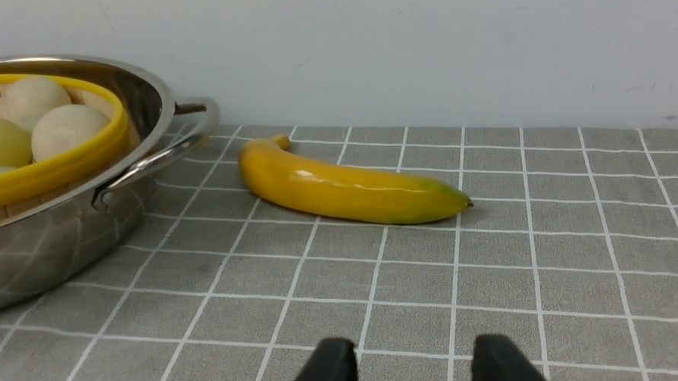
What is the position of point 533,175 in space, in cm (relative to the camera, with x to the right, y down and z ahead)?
(14.6, -1.2, 50.8)

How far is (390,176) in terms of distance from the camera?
456mm

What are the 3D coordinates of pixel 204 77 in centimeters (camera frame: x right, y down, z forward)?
(-11.6, -9.8, 60.9)

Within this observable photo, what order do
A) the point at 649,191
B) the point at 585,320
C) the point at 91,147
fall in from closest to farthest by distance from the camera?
1. the point at 585,320
2. the point at 91,147
3. the point at 649,191

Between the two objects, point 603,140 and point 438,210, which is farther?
point 603,140

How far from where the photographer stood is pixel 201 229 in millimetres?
471

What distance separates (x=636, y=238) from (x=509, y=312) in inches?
4.60

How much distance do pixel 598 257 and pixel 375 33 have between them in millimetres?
263

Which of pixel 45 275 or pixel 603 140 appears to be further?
pixel 603 140

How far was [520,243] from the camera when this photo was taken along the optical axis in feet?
1.410

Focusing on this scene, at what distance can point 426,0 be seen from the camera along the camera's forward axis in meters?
0.544

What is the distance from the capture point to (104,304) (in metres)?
0.407

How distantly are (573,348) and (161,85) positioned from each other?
0.324m

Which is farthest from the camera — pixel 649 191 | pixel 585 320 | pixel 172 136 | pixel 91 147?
pixel 172 136

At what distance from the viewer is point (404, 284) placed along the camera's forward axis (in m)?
0.401

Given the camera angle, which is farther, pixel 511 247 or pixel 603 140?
pixel 603 140

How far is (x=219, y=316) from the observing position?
15.40 inches

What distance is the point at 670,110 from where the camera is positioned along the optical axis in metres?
0.564

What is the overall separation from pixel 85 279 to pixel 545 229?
0.290 m

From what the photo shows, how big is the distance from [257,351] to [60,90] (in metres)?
0.261

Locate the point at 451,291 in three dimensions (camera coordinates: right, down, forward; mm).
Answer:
(65, 58, 392)

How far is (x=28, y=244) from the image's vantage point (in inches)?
14.71

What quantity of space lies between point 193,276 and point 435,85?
10.65 inches
